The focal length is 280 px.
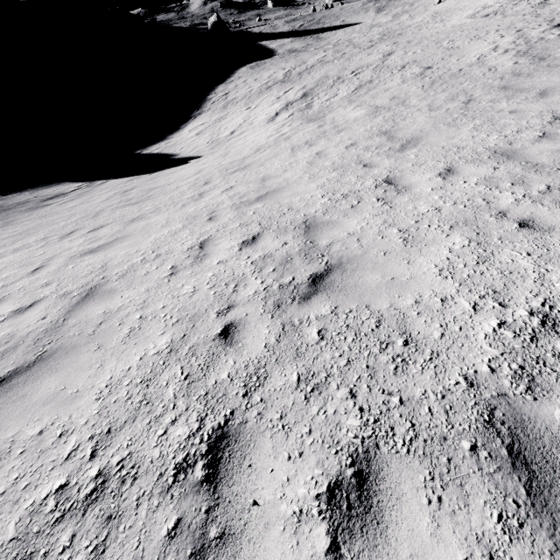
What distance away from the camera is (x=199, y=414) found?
2564 mm

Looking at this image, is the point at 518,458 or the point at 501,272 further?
the point at 501,272

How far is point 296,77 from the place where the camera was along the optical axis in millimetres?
25531

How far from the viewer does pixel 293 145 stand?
11164mm

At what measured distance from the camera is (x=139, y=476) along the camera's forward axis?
2.22 metres

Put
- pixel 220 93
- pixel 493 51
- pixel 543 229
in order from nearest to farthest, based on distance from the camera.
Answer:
pixel 543 229, pixel 493 51, pixel 220 93

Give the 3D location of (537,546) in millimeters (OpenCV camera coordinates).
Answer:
(1401, 1449, 1522)

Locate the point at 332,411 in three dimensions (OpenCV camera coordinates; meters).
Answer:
(0.44, 1.10, 2.34)

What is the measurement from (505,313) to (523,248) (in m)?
1.18

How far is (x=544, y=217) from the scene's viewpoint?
371 centimetres

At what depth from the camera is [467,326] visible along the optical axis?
9.02 ft

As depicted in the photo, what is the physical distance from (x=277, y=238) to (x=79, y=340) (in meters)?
3.41

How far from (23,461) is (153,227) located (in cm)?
587

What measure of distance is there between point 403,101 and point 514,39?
309 inches

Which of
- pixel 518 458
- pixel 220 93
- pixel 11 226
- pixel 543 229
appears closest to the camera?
pixel 518 458

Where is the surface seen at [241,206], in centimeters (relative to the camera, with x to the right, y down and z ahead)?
(-99, -188, 711)

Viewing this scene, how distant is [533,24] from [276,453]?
24016mm

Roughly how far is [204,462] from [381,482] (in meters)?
1.32

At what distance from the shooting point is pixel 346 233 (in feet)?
15.6

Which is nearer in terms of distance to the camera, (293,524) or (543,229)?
(293,524)

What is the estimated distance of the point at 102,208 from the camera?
35.1ft

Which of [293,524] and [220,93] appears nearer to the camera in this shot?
[293,524]

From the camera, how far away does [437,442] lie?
79.2 inches
